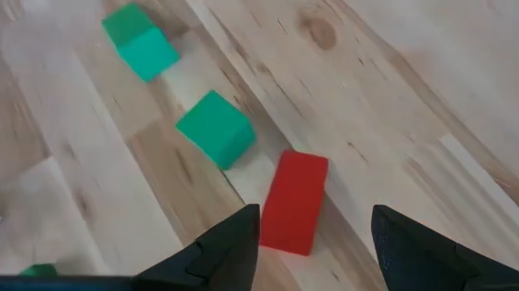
1. After a left-right flip of the image, is the green cube at pixel [216, 128] to the left or right of the red block at pixel [294, 202]?
a: right
b: left
a
2. Once the picture is given a quarter turn to the left, is the green cube at pixel [216, 128] positioned higher or lower than the red block at pixel [294, 202]?
a: lower
b: higher
a
